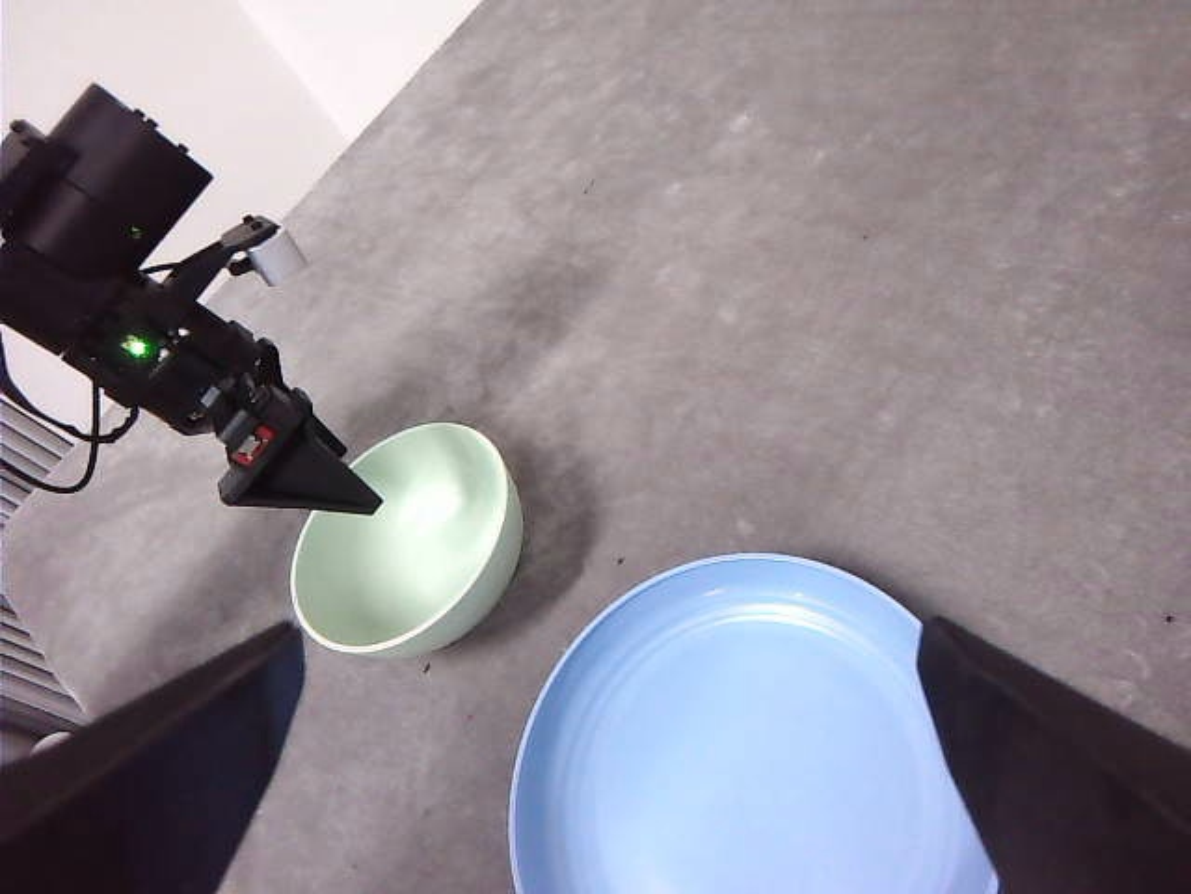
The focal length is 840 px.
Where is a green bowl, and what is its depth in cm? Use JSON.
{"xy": [395, 582], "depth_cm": 48.7}
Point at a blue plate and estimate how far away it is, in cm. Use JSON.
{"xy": [730, 736], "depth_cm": 36.4}
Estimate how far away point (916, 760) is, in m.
0.33
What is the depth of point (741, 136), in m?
0.60
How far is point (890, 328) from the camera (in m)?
0.45
